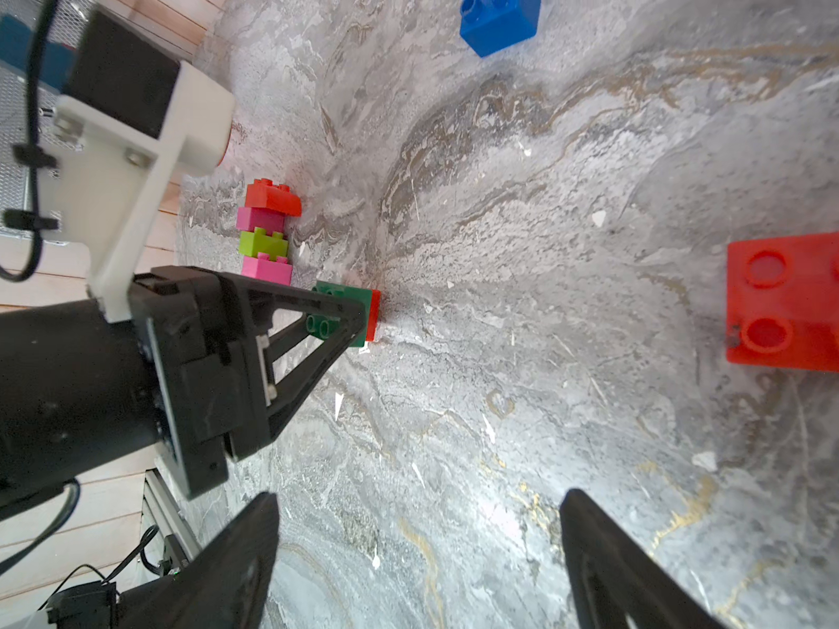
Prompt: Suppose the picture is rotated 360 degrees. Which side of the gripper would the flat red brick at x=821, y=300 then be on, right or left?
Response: right

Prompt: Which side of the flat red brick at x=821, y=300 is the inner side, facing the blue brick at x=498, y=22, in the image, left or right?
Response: left

